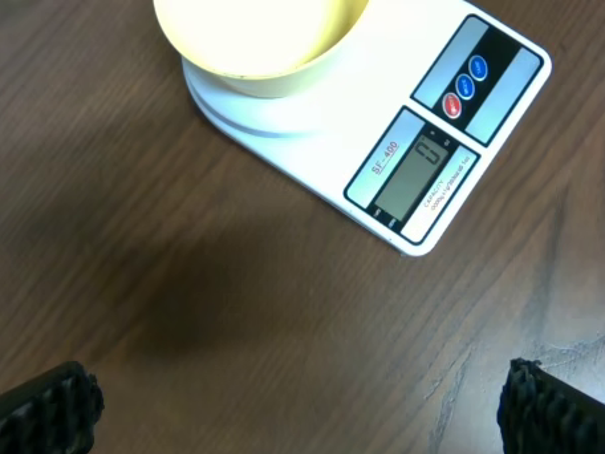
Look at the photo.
To be level with the red button, the gripper must still advance 20 cm.
To be level with the scale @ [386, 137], the gripper must still advance 19 cm.
Judging by the wrist camera, the tool tip reaches alignment with the red button by moving up.
In image space, the end effector points at the scale after moving up.
To be in line with the red button, the fingertips should slide 9 cm right.
